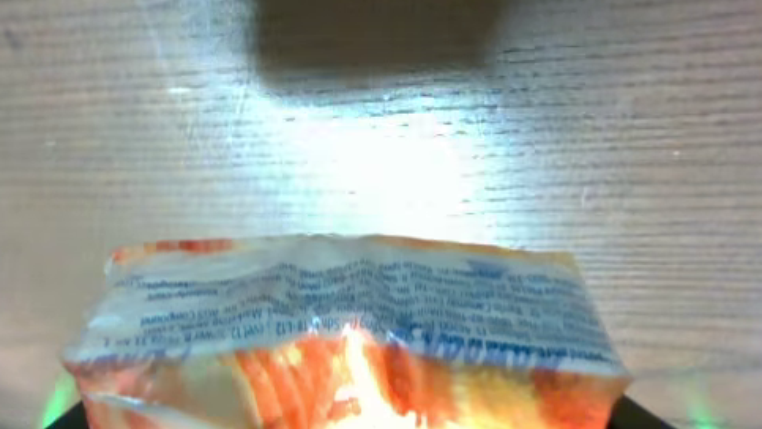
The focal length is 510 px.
The TCP reaches the orange snack packet seen at (289, 358) after a tool-frame translation of 0.004 m to the left, 0.031 m up and 0.028 m back.
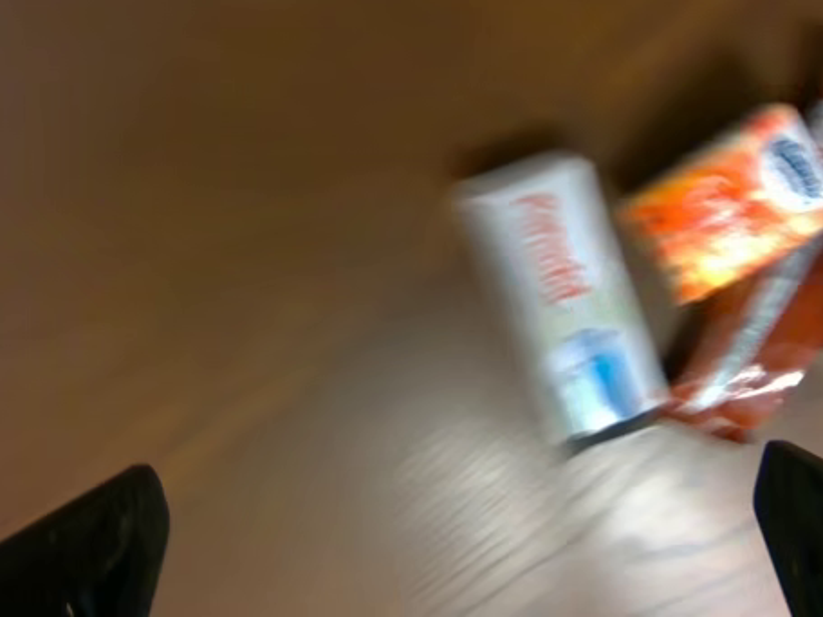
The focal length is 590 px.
The TCP reaches the orange snack packet seen at (749, 199) after a tool-frame translation of 0.111 m to the right, 0.012 m up and 0.138 m forward.
